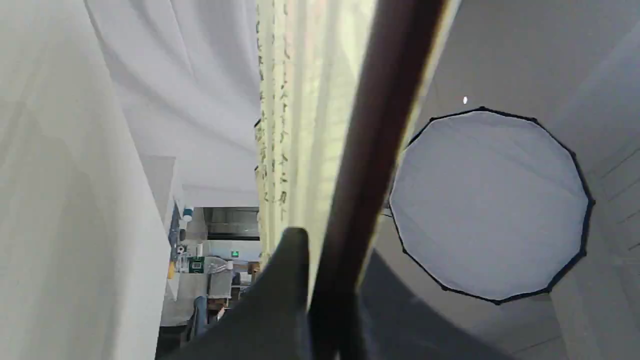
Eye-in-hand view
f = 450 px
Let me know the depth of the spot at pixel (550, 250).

Roughly 204 centimeters

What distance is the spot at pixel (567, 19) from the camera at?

Roughly 324 centimeters

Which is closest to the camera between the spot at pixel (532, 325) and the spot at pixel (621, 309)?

The spot at pixel (621, 309)

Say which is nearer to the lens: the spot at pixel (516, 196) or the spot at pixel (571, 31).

The spot at pixel (516, 196)

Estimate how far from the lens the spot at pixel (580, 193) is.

Roughly 207 centimeters

